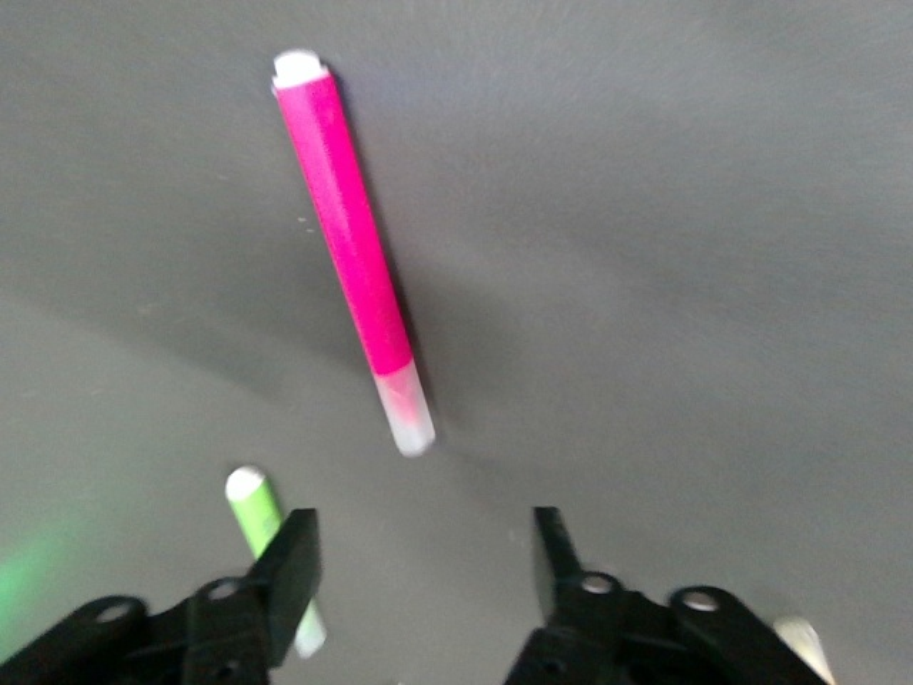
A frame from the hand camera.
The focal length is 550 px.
The side-to-side move that centers the gripper on the pink marker at (x=305, y=86) is 29 mm left.
The camera is separated from the pink marker at (x=305, y=86) by 141 mm.
